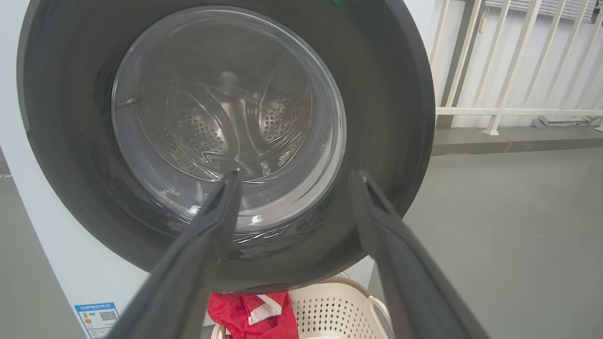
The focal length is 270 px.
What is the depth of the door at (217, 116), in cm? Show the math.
Physical span ~ 49.2 cm
Edges: (21, 116), (434, 116)
Span in pixels = 434 - 21 = 413 px
Depth = focal length * physical span / span in pixels = 270 * 49.2 / 413 = 32.2 cm
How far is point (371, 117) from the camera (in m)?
0.345
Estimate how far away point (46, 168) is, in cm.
33.9
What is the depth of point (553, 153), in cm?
170.4
